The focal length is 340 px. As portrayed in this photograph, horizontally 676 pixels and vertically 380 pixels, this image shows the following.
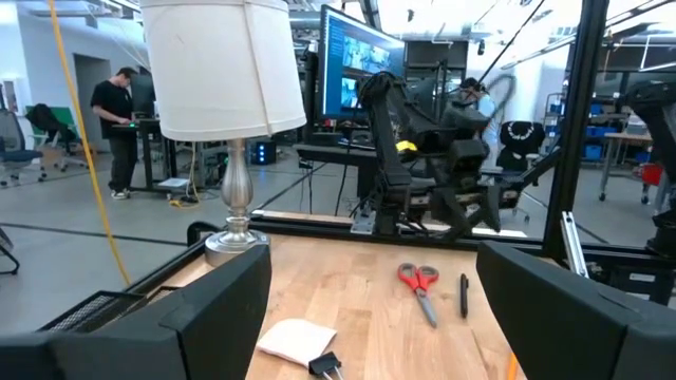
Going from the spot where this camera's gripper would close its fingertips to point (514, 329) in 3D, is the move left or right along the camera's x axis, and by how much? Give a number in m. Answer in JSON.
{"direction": "right", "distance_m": 0.035}

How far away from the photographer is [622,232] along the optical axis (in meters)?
3.16

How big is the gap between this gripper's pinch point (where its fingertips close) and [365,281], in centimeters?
50.8

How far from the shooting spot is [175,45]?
1.603 ft

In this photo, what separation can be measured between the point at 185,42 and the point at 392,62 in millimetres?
1397

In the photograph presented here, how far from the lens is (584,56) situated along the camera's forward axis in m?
0.64

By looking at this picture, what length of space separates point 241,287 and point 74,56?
21.763ft

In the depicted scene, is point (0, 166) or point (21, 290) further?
point (0, 166)

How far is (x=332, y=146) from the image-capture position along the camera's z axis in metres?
1.46

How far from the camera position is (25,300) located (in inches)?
78.48

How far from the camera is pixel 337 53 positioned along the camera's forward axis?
1.36 metres

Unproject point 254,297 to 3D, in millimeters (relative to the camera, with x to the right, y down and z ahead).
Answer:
(-23, 27, 90)

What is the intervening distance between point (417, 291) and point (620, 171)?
19.577 feet

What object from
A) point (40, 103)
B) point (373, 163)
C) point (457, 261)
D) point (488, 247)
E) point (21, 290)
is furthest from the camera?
point (40, 103)

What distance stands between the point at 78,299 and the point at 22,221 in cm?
197.7

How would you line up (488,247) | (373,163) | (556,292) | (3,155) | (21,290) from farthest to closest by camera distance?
(3,155), (21,290), (373,163), (488,247), (556,292)

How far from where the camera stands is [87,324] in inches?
16.61

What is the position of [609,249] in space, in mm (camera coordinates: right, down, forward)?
(580, 121, 728)

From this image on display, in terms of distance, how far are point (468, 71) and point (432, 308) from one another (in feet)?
16.45

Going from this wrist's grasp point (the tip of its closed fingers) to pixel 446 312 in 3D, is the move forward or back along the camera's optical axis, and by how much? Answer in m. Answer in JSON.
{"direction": "forward", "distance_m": 0.400}

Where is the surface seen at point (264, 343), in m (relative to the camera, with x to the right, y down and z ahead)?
(-0.093, 0.183, 0.416)

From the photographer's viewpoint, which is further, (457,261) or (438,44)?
(438,44)

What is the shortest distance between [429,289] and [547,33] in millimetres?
5009

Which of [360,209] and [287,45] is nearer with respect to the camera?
[287,45]

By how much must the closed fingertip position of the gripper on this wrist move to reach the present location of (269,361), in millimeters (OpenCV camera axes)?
(-93, 177, 287)

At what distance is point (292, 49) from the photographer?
596mm

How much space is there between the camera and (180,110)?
51.5 cm
